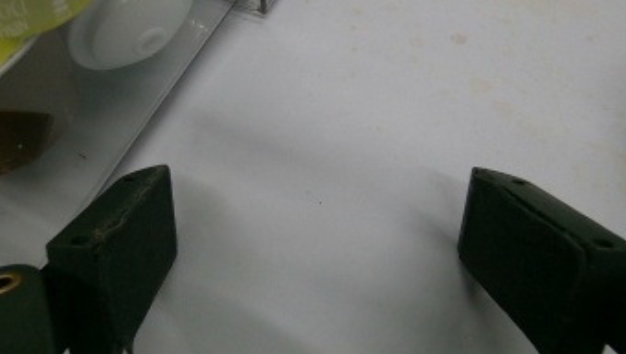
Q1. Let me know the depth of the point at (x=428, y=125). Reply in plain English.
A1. The point at (x=428, y=125) appears at a camera distance of 125 mm.

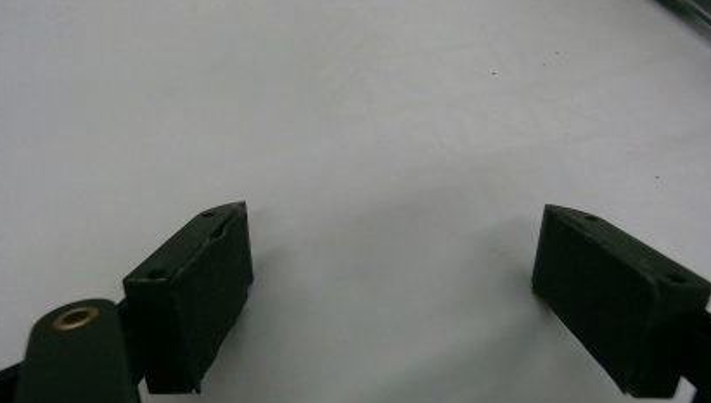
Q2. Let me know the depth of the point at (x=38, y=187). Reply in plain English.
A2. The point at (x=38, y=187) appears at a camera distance of 152 mm.

